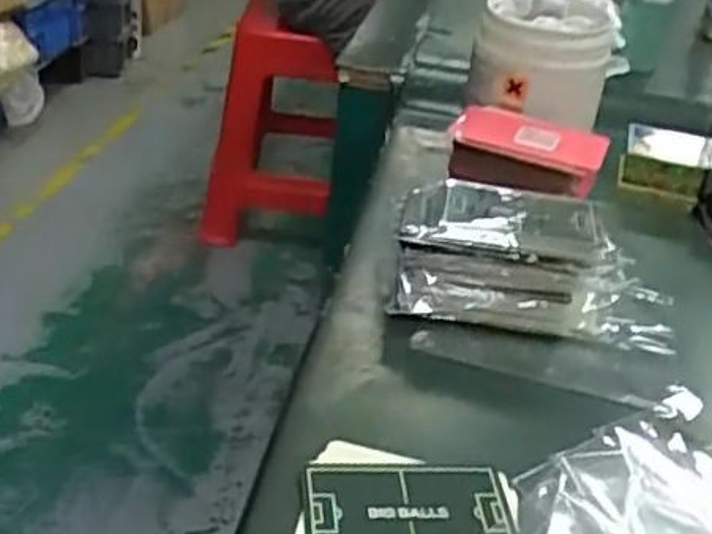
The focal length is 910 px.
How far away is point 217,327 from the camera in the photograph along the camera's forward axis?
170.8cm

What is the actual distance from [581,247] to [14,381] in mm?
1318

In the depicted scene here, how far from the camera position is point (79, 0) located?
2.637 metres

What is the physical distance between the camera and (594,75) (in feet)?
2.072

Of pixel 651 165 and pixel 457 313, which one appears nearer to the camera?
pixel 457 313

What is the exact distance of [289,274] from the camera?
6.028ft

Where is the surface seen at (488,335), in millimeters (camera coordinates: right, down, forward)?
(70, 36, 481)

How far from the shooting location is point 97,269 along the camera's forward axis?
1.931m

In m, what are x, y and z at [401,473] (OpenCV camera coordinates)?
(0.019, 0.086, 0.384)

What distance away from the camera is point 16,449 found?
4.595 ft

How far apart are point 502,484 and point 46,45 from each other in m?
2.691

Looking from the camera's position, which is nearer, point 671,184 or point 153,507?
point 671,184

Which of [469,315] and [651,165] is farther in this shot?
[651,165]

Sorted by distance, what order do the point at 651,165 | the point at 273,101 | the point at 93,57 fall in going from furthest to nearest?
the point at 93,57
the point at 273,101
the point at 651,165

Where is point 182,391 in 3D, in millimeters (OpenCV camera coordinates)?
(-294, 209, 1532)

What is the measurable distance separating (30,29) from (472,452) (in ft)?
7.226

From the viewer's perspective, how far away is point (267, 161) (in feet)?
7.636

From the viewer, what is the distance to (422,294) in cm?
47.4

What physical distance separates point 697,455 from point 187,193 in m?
1.799

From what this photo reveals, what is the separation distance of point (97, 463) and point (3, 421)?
7.78 inches

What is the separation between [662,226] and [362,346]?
262mm

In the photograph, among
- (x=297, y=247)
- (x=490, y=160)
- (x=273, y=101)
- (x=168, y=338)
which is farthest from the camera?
(x=273, y=101)

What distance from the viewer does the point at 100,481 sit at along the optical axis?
1.352 metres
